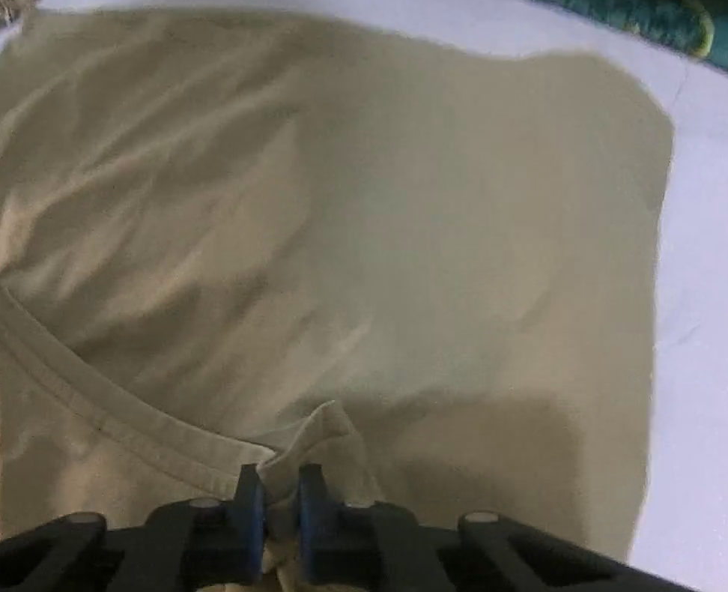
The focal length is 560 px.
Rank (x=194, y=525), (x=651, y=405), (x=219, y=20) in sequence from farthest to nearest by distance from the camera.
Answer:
1. (x=219, y=20)
2. (x=651, y=405)
3. (x=194, y=525)

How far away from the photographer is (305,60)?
0.289 meters

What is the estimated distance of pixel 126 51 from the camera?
305 millimetres

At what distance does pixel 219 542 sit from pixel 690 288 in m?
0.223

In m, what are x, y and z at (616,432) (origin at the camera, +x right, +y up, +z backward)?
(0.093, -0.047, -0.183)

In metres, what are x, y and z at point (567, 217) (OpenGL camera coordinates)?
(0.087, 0.034, -0.224)

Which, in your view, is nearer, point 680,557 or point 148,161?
point 680,557

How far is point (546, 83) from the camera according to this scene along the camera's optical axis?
10.95 inches

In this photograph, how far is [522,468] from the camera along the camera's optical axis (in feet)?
0.581

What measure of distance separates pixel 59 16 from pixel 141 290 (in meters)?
0.286

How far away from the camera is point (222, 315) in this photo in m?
0.206

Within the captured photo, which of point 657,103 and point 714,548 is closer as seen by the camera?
point 714,548

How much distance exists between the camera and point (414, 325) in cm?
20.1

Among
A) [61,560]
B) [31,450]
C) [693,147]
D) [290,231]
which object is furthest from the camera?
[693,147]

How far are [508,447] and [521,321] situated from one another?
4.7 cm

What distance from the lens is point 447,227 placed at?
0.735 ft

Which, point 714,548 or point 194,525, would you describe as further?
point 714,548

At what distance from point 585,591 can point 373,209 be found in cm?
18.6

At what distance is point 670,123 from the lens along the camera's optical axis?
0.879 feet

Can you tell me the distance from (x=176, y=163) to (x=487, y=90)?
0.163 meters

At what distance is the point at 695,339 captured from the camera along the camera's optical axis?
206 mm

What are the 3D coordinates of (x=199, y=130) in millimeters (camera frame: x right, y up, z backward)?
(-80, 84, -260)

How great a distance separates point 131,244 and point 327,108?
0.381 feet
